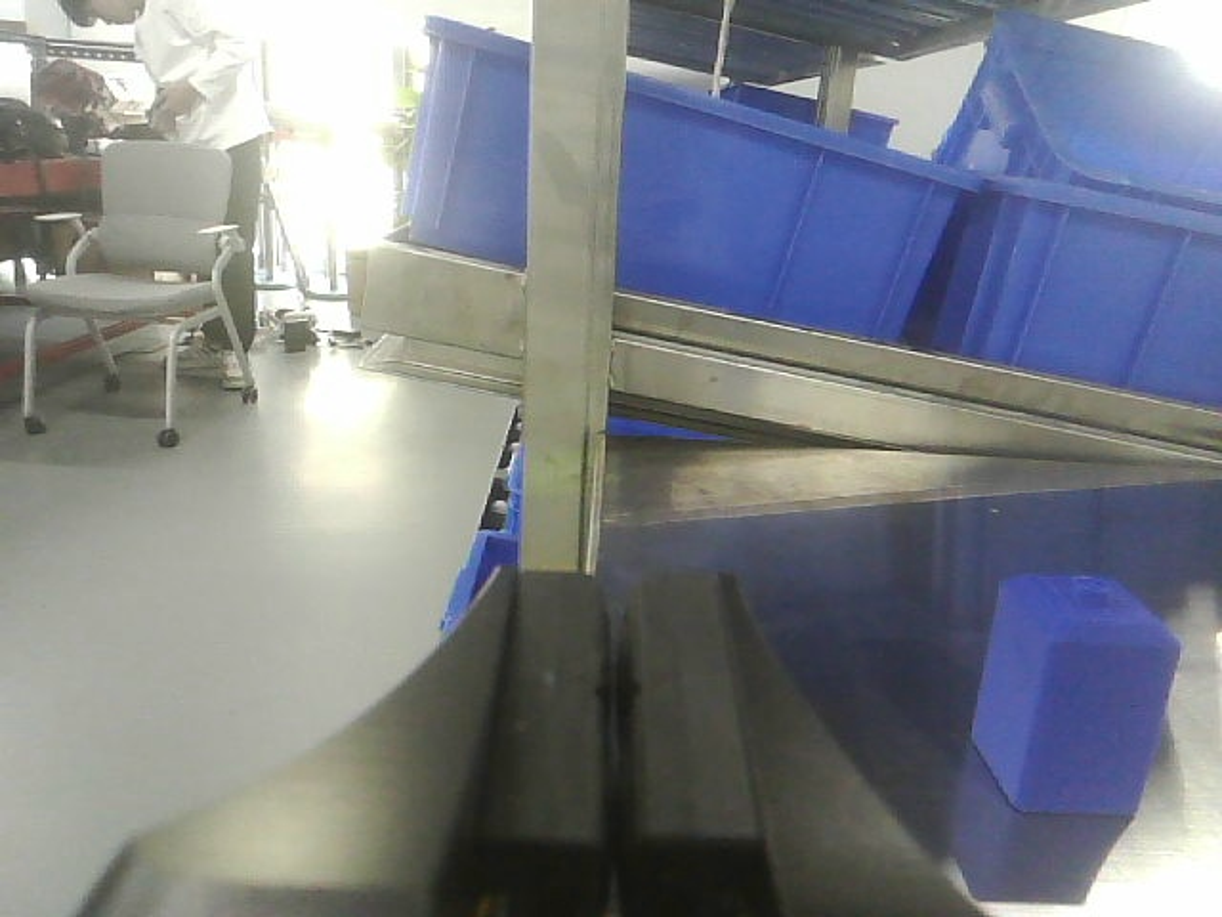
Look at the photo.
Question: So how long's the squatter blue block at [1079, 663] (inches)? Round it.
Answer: 3 in.

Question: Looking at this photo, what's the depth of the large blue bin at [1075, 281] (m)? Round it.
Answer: 0.75 m.

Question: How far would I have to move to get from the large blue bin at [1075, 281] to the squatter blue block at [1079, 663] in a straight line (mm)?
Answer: 523 mm.

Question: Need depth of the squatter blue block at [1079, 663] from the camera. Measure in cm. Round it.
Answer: 31 cm.

